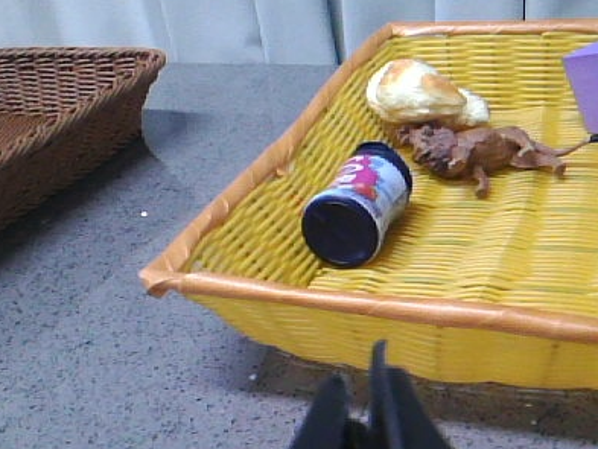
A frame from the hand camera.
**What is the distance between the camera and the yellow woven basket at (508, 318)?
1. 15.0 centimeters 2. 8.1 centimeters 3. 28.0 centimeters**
3.

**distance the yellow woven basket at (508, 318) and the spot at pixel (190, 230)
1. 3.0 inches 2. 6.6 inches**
2.

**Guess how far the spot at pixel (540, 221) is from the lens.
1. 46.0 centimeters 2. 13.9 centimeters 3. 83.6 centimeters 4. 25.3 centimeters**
1.

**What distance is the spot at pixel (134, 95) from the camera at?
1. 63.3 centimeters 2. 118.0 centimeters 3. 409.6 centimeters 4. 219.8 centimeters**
1.

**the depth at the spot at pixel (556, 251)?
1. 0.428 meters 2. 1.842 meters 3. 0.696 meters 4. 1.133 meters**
1.

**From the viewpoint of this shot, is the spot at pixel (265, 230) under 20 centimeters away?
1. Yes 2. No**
2.

